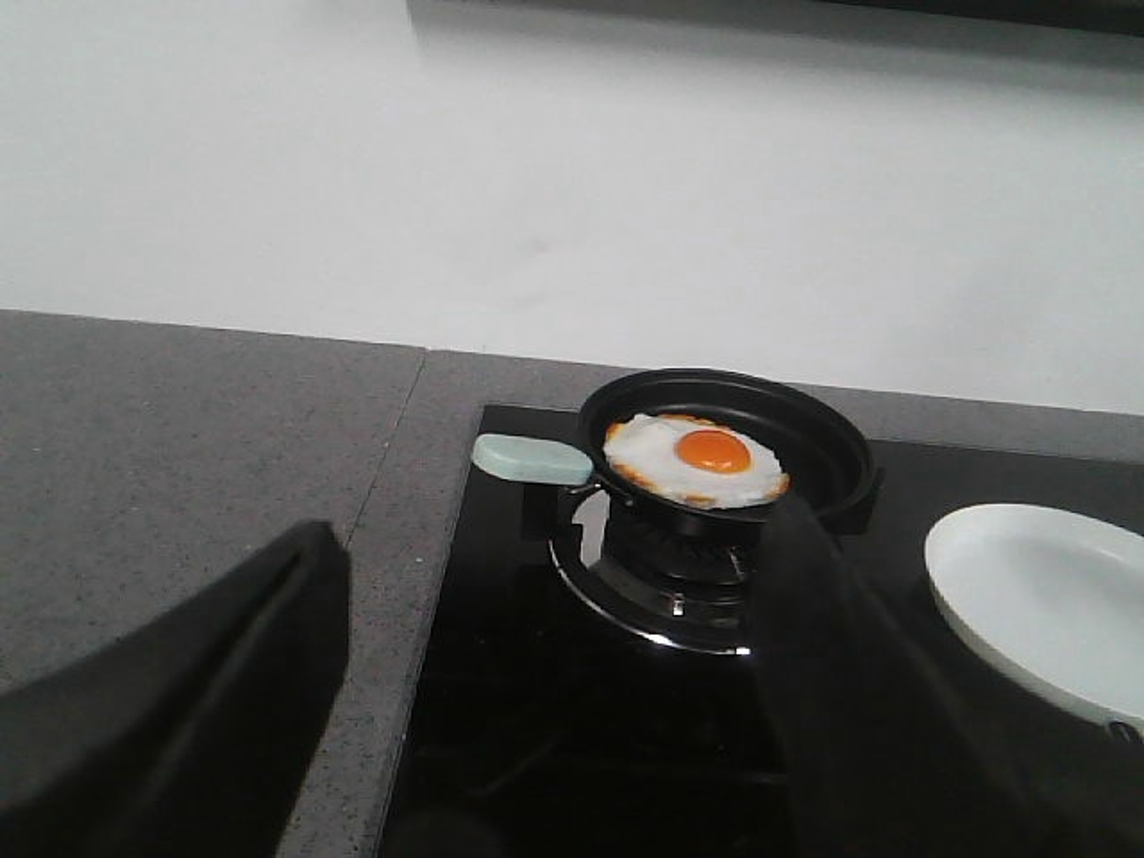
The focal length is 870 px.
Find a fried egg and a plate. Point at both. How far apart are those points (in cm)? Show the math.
Fried egg: at (689, 460), depth ≈ 49.3 cm
Plate: at (1039, 585), depth ≈ 53.8 cm
Gap in the image plane ≈ 23.2 cm
Depth gap = 53.8 - 49.3 = 4.5 cm
Total distance = √(gap in the image plane² + depth gap²) = √(23.2² + 4.5²) = 23.6 cm
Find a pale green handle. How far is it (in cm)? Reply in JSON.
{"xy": [510, 456], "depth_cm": 40.1}
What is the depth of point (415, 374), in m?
0.728
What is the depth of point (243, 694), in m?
0.081
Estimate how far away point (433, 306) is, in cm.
75.9
